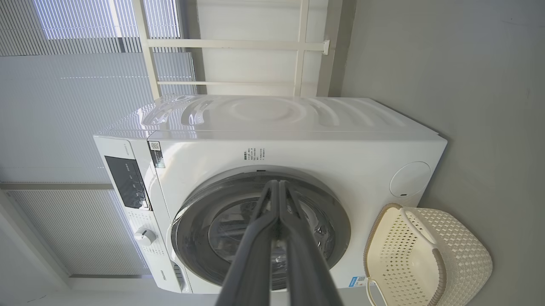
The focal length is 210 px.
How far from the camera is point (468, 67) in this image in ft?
1.404

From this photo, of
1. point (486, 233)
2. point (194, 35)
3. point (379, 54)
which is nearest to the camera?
point (486, 233)

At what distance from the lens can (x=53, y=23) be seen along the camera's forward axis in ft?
3.362

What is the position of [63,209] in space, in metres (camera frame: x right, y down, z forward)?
(-1.602, 0.431, 1.553)

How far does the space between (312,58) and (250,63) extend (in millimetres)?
349

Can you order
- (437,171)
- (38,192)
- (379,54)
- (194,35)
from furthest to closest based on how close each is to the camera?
(38,192)
(194,35)
(379,54)
(437,171)

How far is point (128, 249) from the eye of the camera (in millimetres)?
1799

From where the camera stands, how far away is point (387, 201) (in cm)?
55.2

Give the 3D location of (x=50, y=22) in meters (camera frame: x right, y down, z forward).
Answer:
(-1.157, -0.685, 1.022)

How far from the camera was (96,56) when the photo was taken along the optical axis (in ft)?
3.663

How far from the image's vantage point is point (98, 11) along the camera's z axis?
1022 millimetres

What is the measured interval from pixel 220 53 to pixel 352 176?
97.9cm

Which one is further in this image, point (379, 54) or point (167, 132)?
point (379, 54)

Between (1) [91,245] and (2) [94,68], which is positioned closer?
(2) [94,68]

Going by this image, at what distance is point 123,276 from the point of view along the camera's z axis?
1963 mm

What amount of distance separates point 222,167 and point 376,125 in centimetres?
38.7

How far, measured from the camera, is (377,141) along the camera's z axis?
1.511 ft

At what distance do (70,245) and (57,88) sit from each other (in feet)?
4.562

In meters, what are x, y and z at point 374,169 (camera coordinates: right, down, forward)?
(0.242, 0.039, 0.498)

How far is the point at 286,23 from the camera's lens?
43.00 inches

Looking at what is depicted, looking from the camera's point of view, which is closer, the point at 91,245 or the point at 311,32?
the point at 311,32

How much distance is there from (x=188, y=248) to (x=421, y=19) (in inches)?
34.57

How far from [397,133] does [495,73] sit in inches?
7.86
